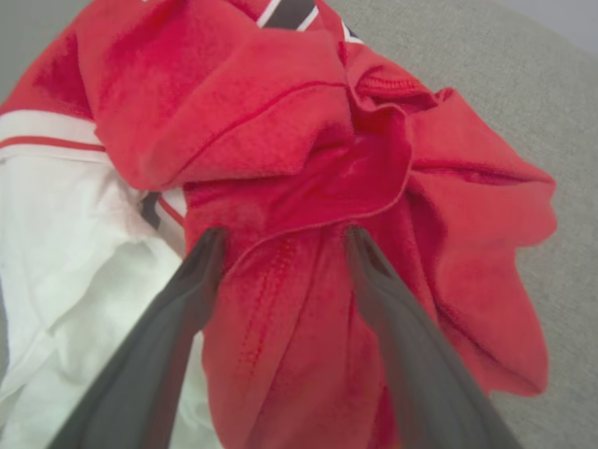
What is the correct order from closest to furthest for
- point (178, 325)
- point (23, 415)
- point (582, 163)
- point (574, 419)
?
point (178, 325), point (23, 415), point (574, 419), point (582, 163)

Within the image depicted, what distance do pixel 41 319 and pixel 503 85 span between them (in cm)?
29.9

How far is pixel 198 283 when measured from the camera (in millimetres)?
80

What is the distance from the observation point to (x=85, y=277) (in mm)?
117

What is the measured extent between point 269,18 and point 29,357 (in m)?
0.17

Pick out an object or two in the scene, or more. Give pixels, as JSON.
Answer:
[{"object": "garment", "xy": [298, 155]}]

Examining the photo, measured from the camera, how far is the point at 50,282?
117mm

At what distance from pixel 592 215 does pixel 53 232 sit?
0.28 metres

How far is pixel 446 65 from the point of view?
0.21 meters

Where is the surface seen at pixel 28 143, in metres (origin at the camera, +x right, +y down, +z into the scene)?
(-0.116, -0.035, 0.124)

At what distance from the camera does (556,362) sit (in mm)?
148

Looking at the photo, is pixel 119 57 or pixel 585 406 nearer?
pixel 119 57

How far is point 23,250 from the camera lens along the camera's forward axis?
12.0 centimetres

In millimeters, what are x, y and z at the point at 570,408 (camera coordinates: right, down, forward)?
(131, 88, 142)

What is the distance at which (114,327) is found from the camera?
0.393 feet

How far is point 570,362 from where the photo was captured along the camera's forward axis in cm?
14.9

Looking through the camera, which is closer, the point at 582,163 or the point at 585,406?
the point at 585,406

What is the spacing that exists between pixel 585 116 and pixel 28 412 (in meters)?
0.36
